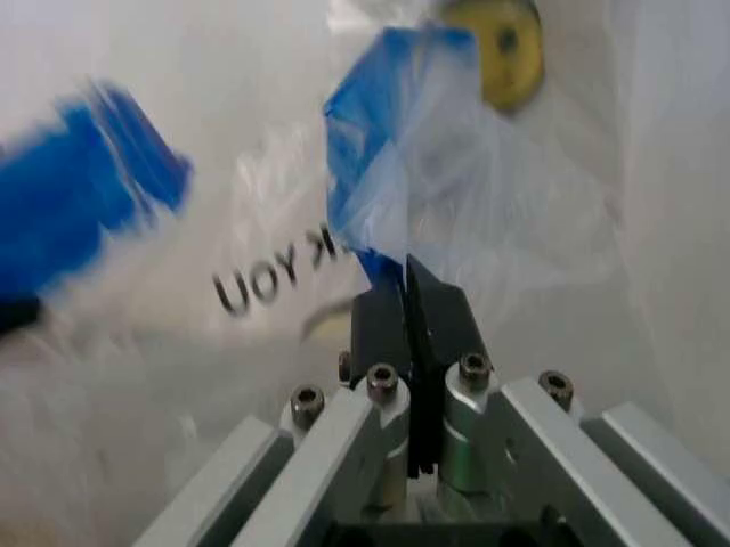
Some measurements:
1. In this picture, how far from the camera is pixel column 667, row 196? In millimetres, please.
395
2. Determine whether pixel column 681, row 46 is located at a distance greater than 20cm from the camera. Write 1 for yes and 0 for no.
1
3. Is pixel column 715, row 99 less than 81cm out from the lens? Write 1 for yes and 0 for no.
1
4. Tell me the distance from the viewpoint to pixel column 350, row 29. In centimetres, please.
41.1
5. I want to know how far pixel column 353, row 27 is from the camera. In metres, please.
0.409
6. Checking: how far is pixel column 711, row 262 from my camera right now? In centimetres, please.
40.5
